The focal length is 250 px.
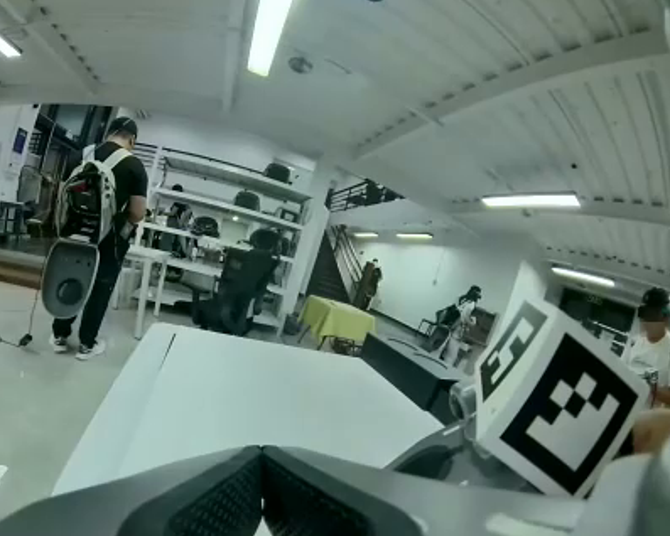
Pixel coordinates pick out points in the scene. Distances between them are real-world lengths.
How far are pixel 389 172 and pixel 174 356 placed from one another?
441.8 centimetres

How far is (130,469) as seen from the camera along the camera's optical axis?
0.11m

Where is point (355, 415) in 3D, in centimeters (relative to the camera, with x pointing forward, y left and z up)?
(35.6, -4.1, -22.4)

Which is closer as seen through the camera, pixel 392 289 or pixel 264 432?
pixel 264 432

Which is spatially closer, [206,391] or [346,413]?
[206,391]

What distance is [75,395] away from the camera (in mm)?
831

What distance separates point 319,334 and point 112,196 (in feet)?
7.36

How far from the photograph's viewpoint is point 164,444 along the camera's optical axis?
15.5cm

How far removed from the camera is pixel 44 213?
3065 millimetres

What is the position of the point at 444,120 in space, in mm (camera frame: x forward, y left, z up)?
(2440, -1106, 1444)

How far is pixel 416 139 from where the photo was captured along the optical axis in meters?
3.25

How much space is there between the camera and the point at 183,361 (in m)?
0.31

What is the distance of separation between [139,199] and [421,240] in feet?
19.60

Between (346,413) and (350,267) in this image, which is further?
(350,267)

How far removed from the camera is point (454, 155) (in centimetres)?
332.7

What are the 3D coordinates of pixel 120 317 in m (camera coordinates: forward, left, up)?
(1.975, 2.180, -0.430)

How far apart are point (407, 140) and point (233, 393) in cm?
374.3

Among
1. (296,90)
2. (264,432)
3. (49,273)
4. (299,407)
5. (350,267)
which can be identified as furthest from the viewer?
(350,267)

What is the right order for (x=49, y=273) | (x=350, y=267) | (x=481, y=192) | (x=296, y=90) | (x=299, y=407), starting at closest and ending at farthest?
(x=299, y=407) → (x=49, y=273) → (x=296, y=90) → (x=481, y=192) → (x=350, y=267)

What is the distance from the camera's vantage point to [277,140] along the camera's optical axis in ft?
11.84

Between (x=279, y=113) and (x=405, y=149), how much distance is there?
1.75 metres

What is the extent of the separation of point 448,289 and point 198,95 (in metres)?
5.60

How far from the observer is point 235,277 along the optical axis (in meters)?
1.76
